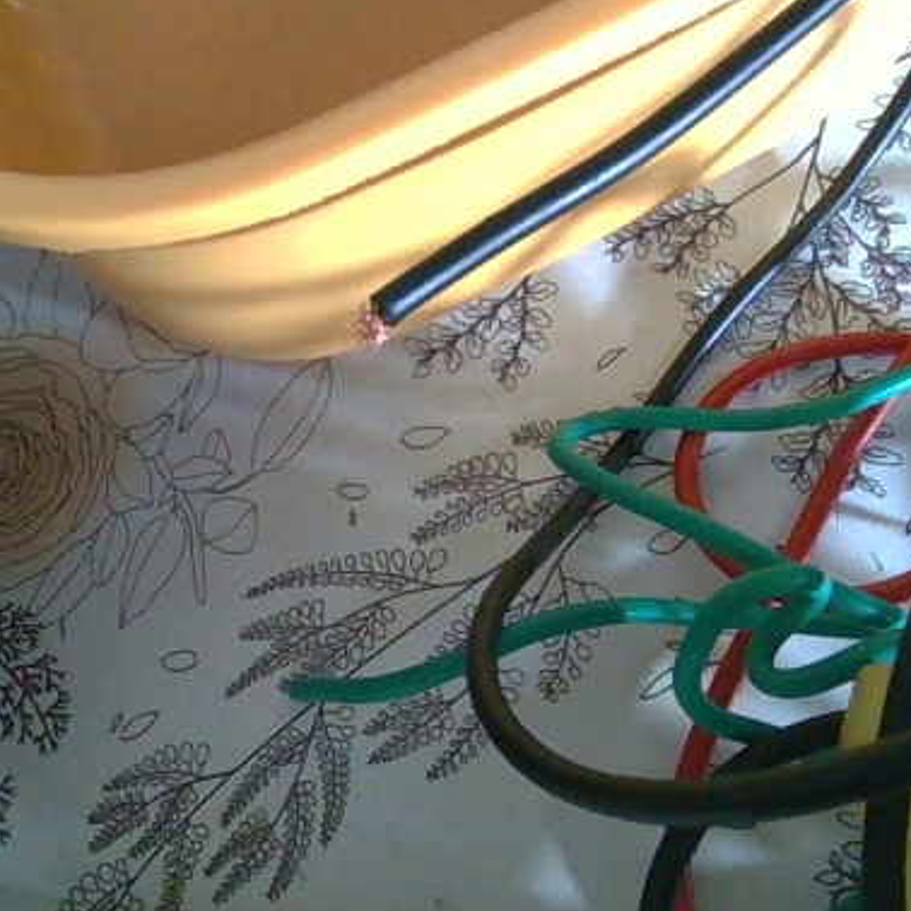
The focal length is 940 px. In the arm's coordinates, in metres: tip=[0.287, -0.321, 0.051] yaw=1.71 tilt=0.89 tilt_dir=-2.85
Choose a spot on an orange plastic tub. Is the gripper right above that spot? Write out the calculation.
Orange plastic tub: pixel (220, 51)
Spot straight below the gripper: (420, 742)
Gap right in the picture ≈ -0.030 m
Gap up in the picture ≈ 0.117 m
Picture right, in the arm's axes = (cos(yaw), sin(yaw)) = (cos(1.71), sin(1.71)) = (-0.139, 0.990)
Picture up, in the arm's axes = (-sin(yaw), cos(yaw)) = (-0.990, -0.139)
Move = gap right × picture right + gap up × picture up = -0.030 × (-0.139, 0.990) + 0.117 × (-0.990, -0.139) = (-0.112, -0.046) m
New position = tip + move = (0.287, -0.321) + (-0.112, -0.046) = (0.175, -0.367) m
Distance to move = √((-0.112)² + (-0.046)²) = 0.121 m
Lined up (within 0.02 m)? 0.121 ≥ 0.02, so no
